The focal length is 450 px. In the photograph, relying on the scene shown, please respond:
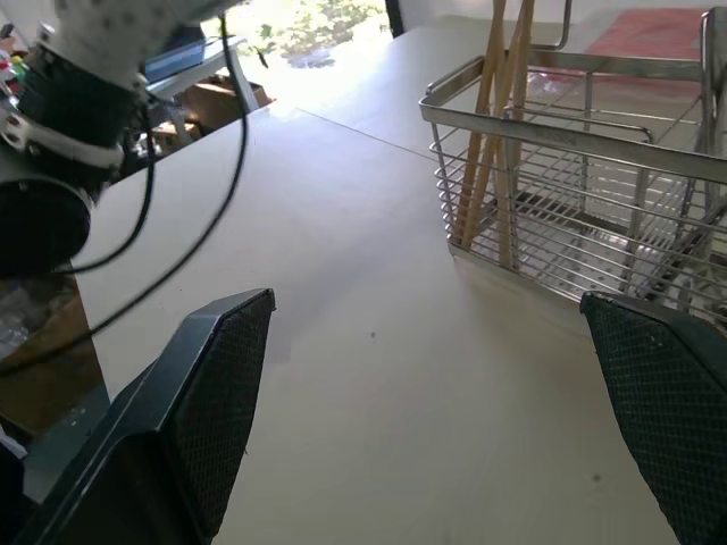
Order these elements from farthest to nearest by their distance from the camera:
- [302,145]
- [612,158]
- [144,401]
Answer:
1. [302,145]
2. [612,158]
3. [144,401]

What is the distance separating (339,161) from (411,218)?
0.166 metres

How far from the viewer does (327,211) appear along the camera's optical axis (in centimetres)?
47.0

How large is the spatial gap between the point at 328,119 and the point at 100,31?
44.6 centimetres

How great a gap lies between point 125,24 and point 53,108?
0.195 feet

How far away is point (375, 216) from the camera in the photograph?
441 mm

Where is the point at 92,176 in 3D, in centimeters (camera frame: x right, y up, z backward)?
(-15.6, 5.6, -26.0)

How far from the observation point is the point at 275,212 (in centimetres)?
49.5

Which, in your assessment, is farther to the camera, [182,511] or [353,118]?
[353,118]

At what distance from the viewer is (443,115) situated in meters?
0.243

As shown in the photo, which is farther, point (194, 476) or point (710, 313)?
point (710, 313)

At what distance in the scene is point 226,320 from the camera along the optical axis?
0.078 m

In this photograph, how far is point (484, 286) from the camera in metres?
0.331

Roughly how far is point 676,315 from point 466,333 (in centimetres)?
23.4

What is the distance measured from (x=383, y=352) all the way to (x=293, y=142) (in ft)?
1.322

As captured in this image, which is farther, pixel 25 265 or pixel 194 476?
pixel 25 265

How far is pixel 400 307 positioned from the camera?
34.4 centimetres

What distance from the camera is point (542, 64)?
258 mm

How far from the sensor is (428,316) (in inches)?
12.91

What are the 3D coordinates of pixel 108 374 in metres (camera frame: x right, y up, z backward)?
(-0.202, -0.083, -0.359)

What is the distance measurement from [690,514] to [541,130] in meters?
0.177

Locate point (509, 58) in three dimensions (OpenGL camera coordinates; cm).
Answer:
(9.2, 12.9, -26.9)

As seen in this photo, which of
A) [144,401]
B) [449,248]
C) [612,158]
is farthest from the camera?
[449,248]
